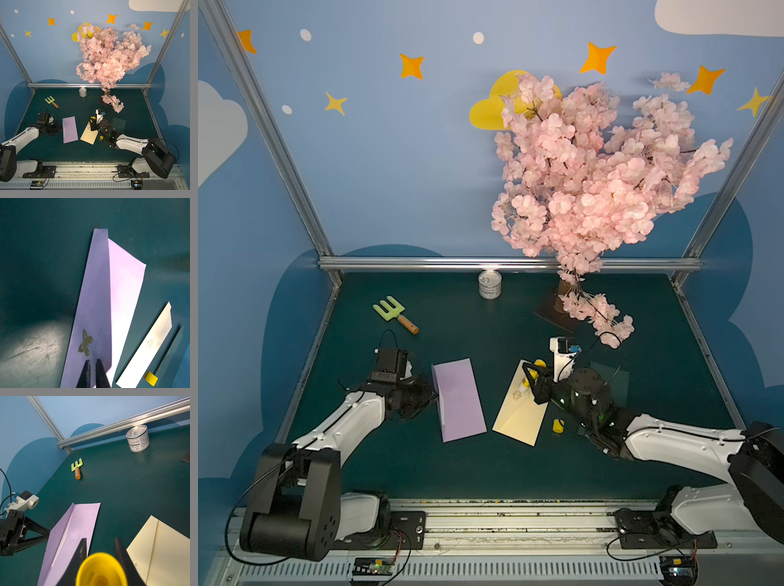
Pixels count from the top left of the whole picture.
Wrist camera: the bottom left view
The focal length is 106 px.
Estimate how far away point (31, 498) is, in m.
0.30
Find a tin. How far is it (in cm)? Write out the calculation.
Pixel: (137, 439)
Endpoints: (135, 426), (141, 451)
Size in pixels = sqrt((141 - 135)^2 + (451 - 426)^2) = 26 px
True size ≈ 10.2 cm
Distance = focal length * true size / size in pixels = 106 * 10.2 / 26 = 41.6 cm
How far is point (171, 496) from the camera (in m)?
0.26
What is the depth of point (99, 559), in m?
0.07
